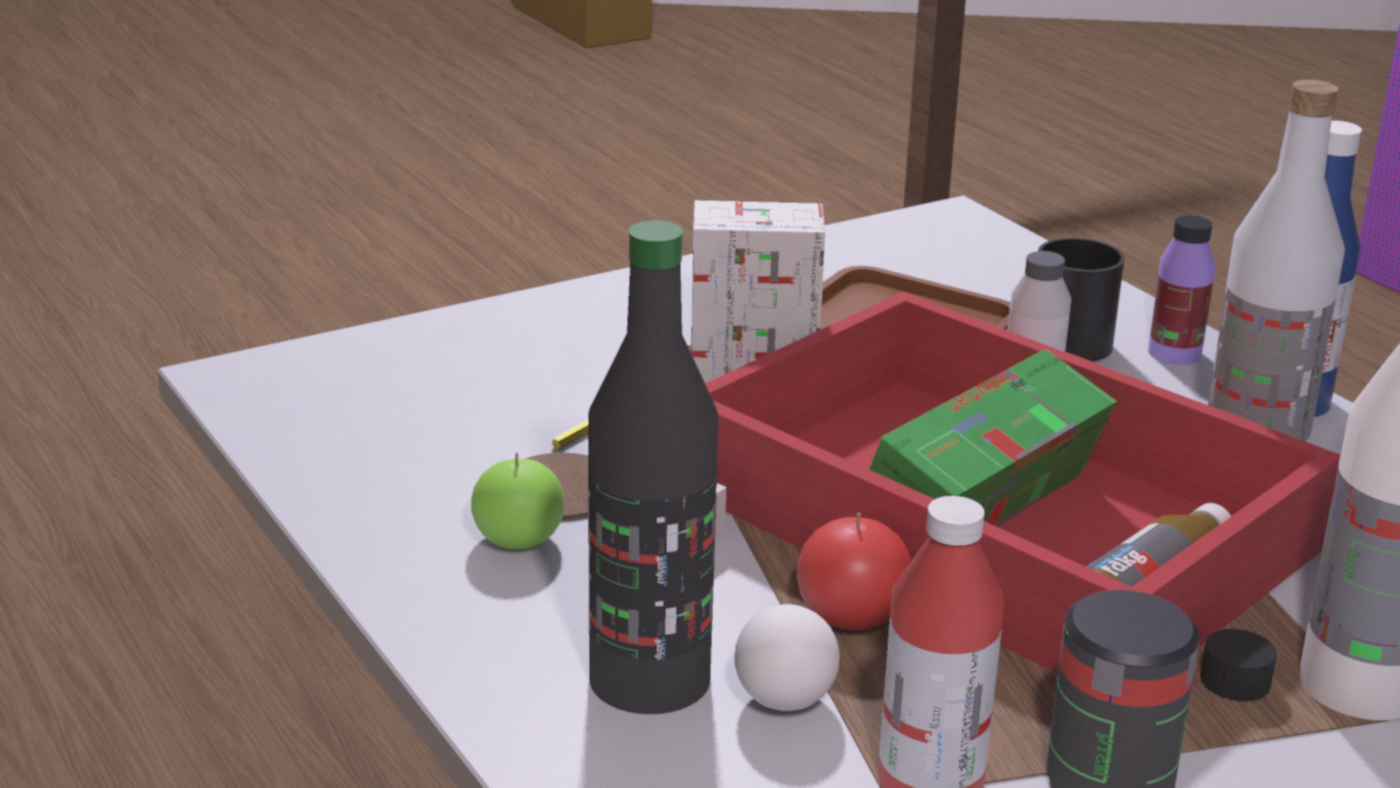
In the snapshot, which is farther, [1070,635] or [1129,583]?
[1129,583]

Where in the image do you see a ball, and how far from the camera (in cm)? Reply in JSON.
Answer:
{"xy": [786, 657], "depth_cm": 118.1}

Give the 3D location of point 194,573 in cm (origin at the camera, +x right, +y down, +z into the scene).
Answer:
(-62.8, 22.3, 248.3)

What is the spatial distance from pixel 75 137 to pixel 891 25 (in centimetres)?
186.3

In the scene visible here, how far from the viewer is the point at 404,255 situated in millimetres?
3382

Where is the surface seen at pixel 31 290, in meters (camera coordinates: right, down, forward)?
(-1.078, -0.167, 3.222)

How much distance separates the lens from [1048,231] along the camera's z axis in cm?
354.1

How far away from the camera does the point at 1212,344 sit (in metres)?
1.696

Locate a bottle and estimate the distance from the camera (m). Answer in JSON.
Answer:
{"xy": [652, 498], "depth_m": 1.143}

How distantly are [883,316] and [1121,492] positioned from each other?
0.771ft

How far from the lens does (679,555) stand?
3.821 ft

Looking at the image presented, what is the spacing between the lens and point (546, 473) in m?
1.364

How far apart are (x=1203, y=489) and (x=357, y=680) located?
116.7 cm

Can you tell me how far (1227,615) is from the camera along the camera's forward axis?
1.305 metres

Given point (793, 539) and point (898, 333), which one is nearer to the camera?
point (793, 539)

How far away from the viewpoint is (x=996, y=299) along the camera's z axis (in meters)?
1.732

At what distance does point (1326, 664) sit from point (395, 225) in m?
2.496

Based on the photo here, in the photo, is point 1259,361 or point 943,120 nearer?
point 1259,361

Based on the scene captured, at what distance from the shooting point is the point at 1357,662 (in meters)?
1.207
